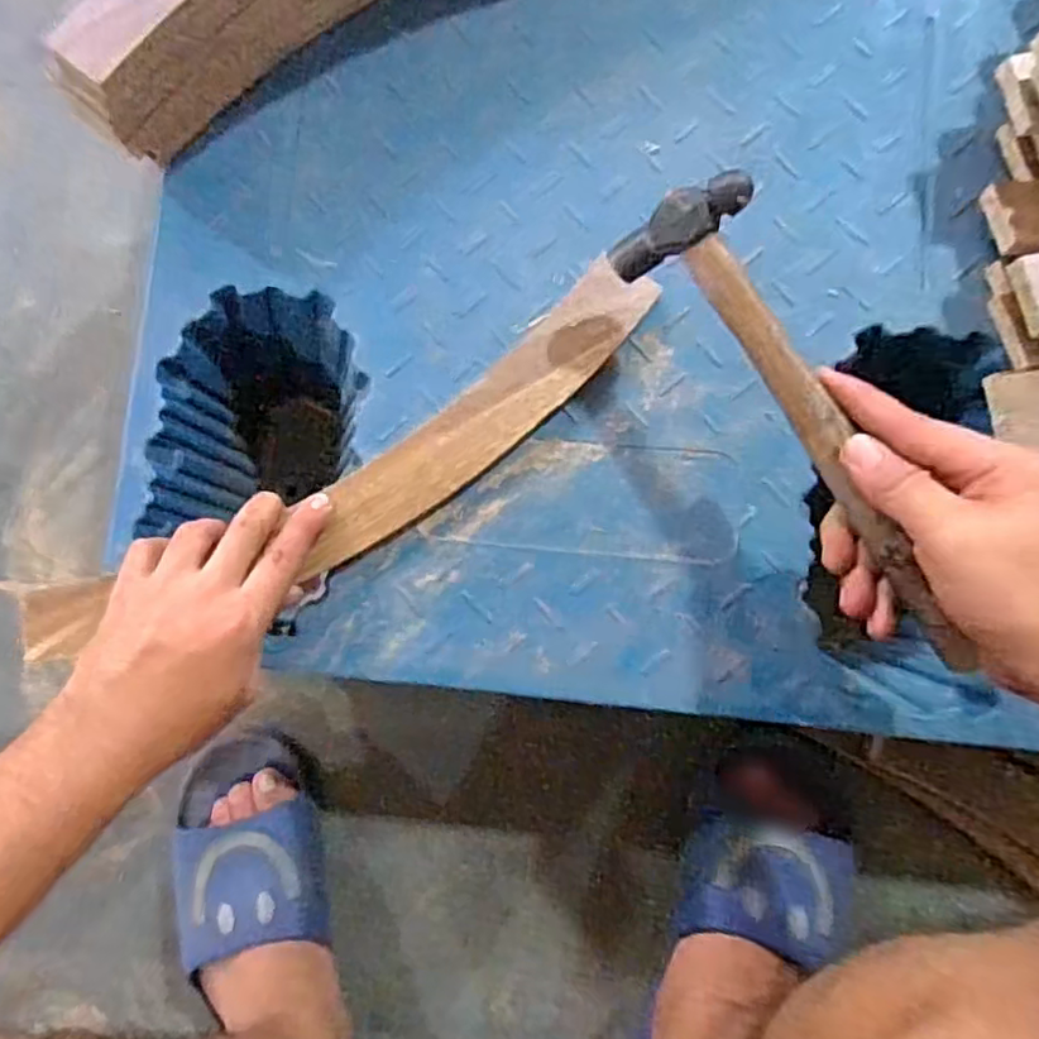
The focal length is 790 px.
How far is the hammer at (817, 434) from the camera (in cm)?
40.9
